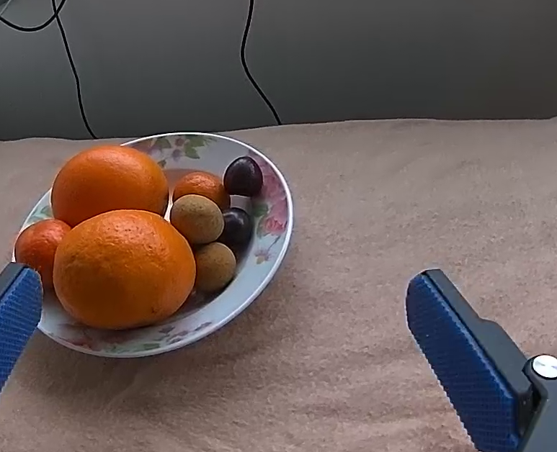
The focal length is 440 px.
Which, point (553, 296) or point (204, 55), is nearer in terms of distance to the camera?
point (553, 296)

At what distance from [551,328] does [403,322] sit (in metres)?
0.087

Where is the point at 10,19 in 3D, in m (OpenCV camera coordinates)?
(-0.334, -0.249, 0.435)

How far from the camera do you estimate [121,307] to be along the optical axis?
0.625ft

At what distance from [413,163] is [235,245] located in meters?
0.146

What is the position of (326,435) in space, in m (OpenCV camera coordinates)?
(0.025, 0.099, 0.191)

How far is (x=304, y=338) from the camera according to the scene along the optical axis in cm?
23.1

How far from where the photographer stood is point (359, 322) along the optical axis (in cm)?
23.3

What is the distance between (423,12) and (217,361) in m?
0.387

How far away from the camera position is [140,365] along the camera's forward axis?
224mm

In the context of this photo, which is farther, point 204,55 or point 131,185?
point 204,55

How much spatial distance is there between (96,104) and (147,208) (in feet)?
1.085

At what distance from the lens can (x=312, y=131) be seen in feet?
1.155

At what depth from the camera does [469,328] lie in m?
0.087

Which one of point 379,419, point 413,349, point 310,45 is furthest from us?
point 310,45

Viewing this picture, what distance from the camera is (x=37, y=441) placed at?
189 millimetres

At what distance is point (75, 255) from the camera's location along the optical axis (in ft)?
0.614

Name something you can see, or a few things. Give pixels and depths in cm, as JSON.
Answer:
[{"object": "pink towel", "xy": [363, 410], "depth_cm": 19.7}, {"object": "floral plate", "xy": [276, 244], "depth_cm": 24.0}]
